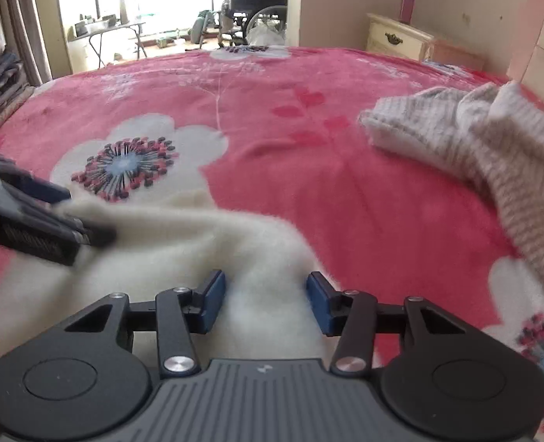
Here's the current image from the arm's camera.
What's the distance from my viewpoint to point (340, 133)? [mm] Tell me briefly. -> The camera sees point (340, 133) at a depth of 384 millimeters.
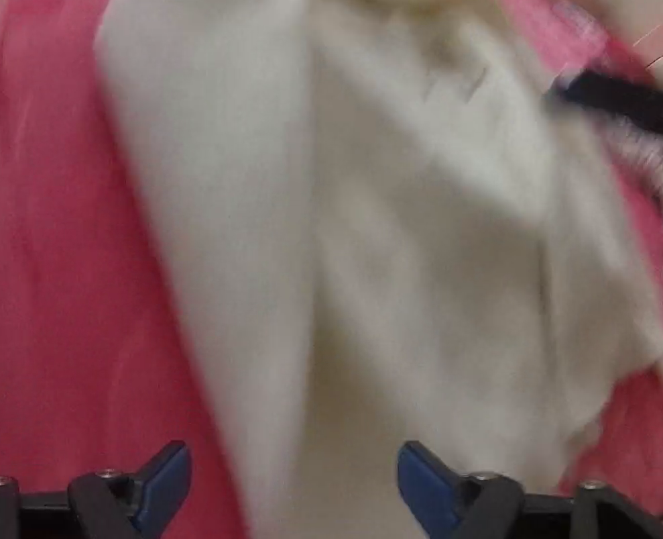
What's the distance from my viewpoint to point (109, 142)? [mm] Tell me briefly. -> The camera sees point (109, 142) at a depth of 224 millimeters.
